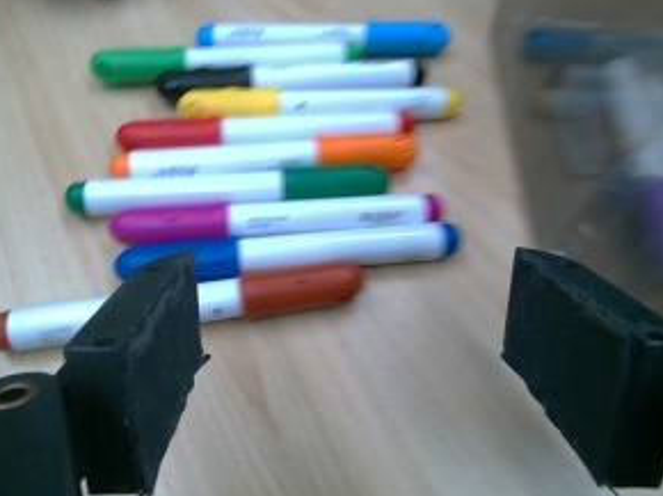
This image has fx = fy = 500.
Operator: Which way along the image's horizontal axis does the purple marker near (149, 225) need to go to meet the blue-capped marker near (419, 241)? Reply with left or right.
Robot: right
Operator: quick one: does the orange-red cap near (282, 291) move right or left to get to the purple marker near (149, 225)?
Robot: left
Operator: Is the orange-red cap near (282, 291) more than 0.03 m in width?
Robot: no
